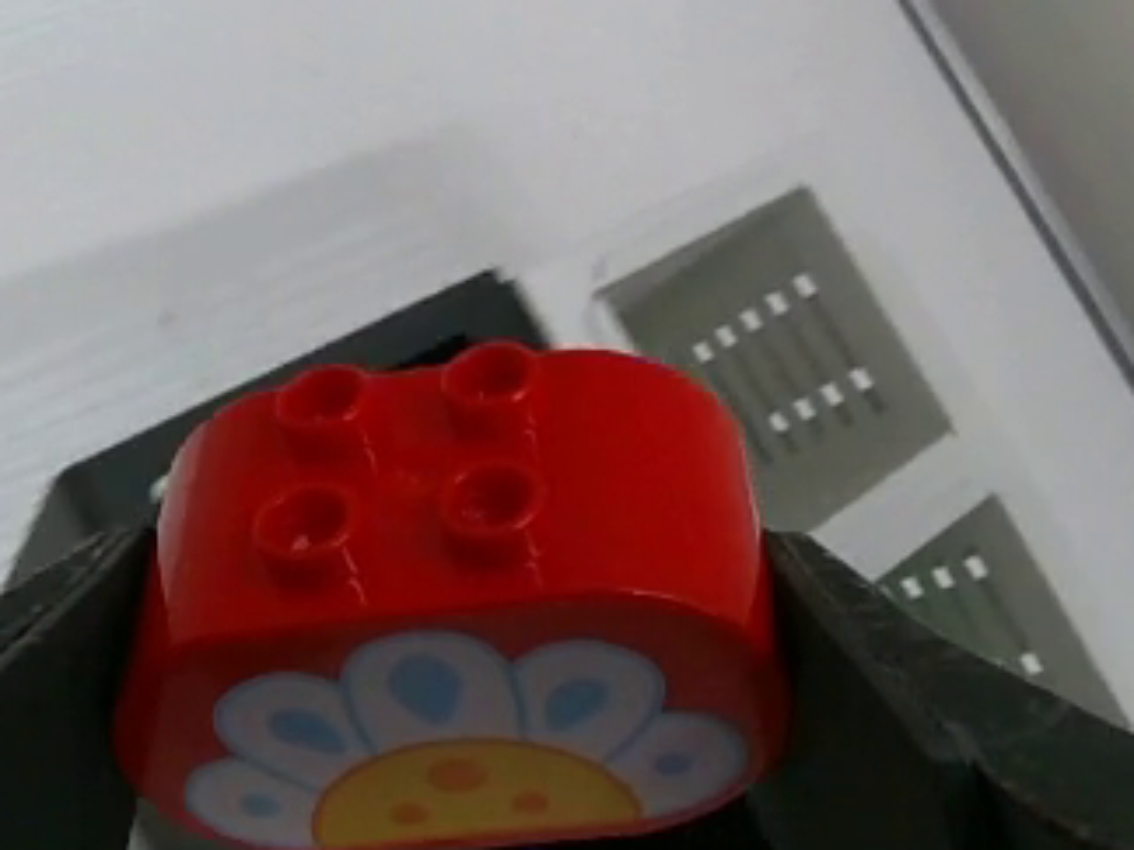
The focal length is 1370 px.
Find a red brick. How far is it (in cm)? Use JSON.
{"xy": [442, 568], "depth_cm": 11.4}
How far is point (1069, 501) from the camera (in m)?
0.54
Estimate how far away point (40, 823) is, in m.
0.11
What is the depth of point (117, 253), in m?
0.41
